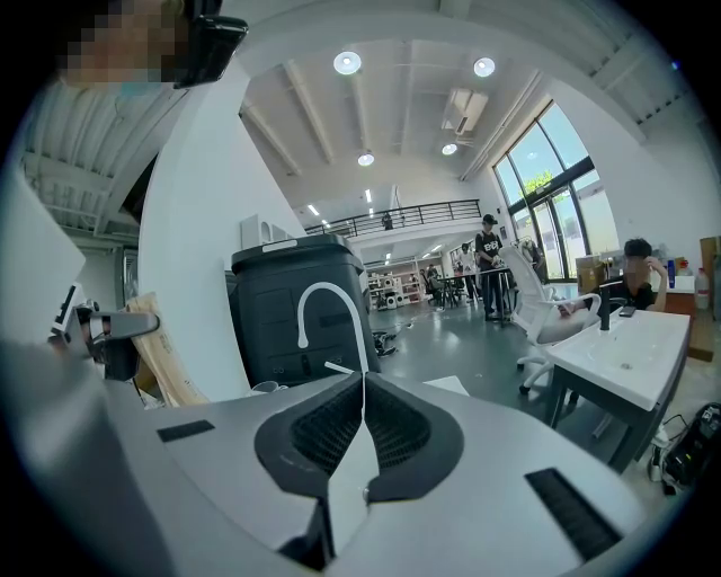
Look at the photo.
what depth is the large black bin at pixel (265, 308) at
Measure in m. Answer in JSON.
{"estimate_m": 0.60}
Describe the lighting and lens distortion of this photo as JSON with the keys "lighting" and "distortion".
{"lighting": "bright, from ceiling lamps and daylight", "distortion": "strong fisheye"}
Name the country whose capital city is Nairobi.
Kenya
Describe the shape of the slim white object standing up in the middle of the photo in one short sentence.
It is a thin tube that rises and bends over at the top like a hook.
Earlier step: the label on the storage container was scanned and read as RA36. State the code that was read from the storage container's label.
RA36
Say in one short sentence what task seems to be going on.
The exact task isn't clear, but a gripper is being held up in a busy workshop-like room.
